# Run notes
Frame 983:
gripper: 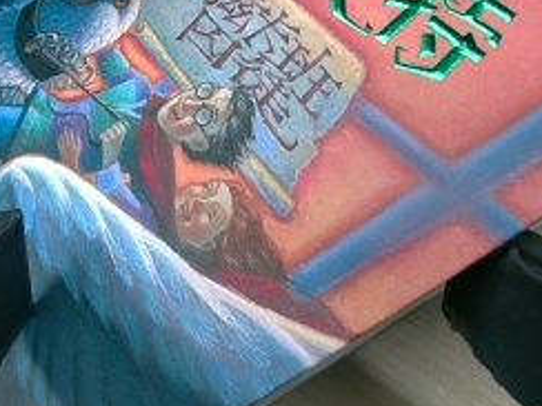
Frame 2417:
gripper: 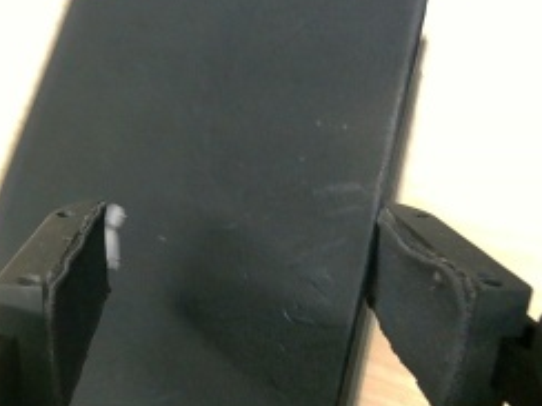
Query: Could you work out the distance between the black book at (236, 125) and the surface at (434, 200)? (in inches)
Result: I get 3.5 inches.
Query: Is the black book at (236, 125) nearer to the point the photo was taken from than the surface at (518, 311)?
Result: No.
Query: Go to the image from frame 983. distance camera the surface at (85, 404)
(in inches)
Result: Roughly 3.3 inches from the viewpoint.
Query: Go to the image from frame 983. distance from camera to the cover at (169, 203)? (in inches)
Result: Approximately 3.7 inches.
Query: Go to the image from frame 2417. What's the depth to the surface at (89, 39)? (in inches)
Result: Close to 7.4 inches.
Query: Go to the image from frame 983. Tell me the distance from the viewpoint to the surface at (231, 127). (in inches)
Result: Looks like 3.8 inches.
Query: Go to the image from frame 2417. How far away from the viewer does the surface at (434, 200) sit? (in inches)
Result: It's about 7.9 inches away.
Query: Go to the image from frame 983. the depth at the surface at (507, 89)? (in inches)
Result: It's about 3.5 inches away.
